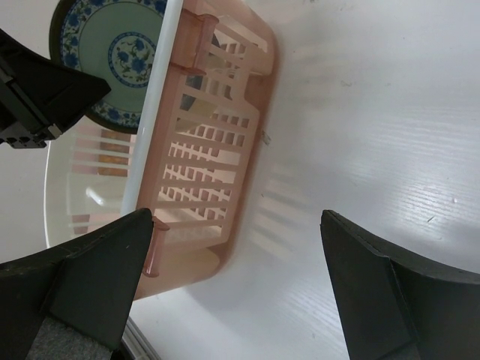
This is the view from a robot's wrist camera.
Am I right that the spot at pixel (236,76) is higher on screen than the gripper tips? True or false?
True
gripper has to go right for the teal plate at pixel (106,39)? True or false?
False
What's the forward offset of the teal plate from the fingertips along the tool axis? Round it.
About 8 in
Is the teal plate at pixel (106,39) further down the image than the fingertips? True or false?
False
